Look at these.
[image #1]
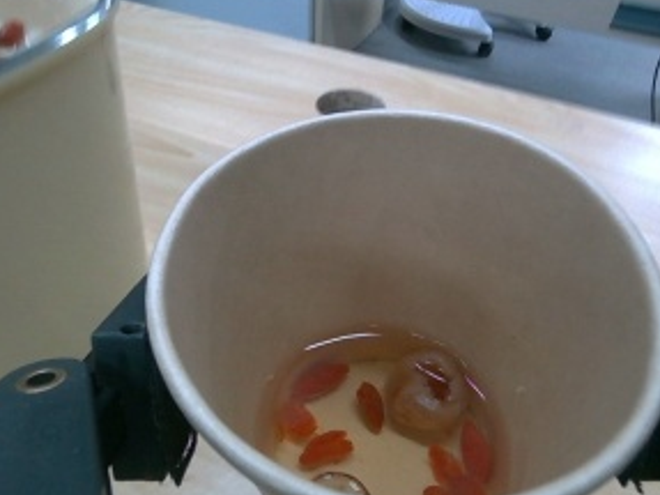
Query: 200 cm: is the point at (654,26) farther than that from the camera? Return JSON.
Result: {"answer": false}
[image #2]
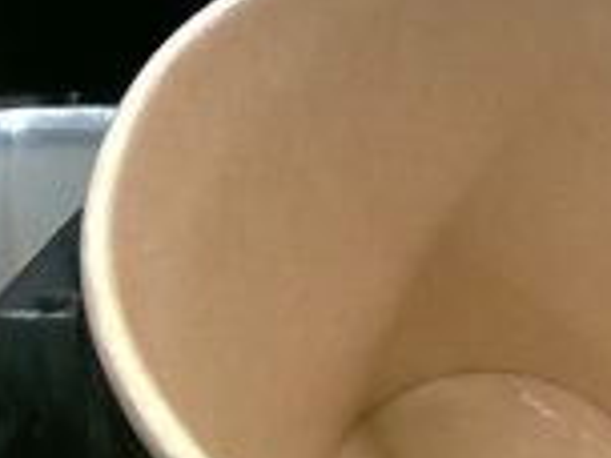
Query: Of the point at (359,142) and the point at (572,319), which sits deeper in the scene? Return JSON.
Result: {"answer": "point at (572,319)"}
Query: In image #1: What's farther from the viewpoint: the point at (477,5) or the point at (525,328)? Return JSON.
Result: {"answer": "point at (477,5)"}
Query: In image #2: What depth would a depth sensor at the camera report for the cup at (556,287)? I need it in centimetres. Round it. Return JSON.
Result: {"answer_cm": 14}
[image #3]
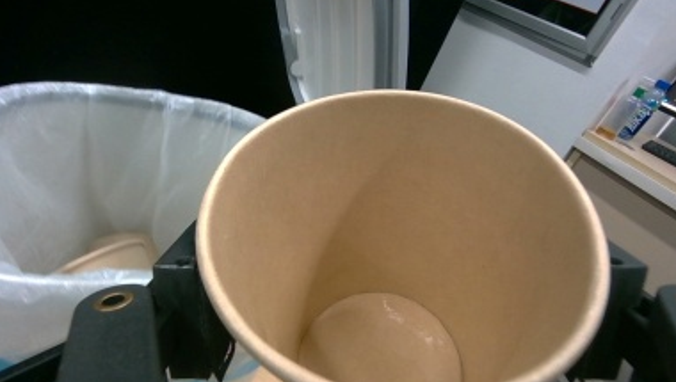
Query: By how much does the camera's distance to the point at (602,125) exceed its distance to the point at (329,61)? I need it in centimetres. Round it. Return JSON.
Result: {"answer_cm": 100}
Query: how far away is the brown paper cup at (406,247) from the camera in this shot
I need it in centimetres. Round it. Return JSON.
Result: {"answer_cm": 14}
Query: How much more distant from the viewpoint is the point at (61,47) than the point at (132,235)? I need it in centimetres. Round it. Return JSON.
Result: {"answer_cm": 37}
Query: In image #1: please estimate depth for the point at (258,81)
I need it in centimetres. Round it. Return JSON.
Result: {"answer_cm": 38}
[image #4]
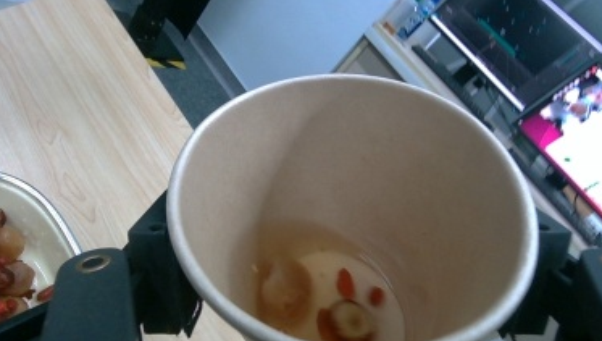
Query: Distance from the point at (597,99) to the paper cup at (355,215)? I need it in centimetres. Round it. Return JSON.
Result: {"answer_cm": 170}
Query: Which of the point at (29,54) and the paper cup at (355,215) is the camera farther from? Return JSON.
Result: {"answer": "point at (29,54)"}
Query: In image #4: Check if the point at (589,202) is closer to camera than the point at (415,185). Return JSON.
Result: {"answer": false}
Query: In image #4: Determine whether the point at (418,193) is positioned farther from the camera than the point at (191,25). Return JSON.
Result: {"answer": false}
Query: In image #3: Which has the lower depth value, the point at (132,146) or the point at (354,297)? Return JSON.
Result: {"answer": "point at (354,297)"}
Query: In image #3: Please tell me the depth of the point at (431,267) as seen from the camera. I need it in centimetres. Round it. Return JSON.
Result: {"answer_cm": 14}
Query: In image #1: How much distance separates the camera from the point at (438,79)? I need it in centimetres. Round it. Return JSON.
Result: {"answer_cm": 39}
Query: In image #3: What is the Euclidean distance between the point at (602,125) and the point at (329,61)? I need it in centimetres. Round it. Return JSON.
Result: {"answer_cm": 135}
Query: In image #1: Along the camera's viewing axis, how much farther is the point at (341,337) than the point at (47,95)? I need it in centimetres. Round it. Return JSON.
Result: {"answer_cm": 3}
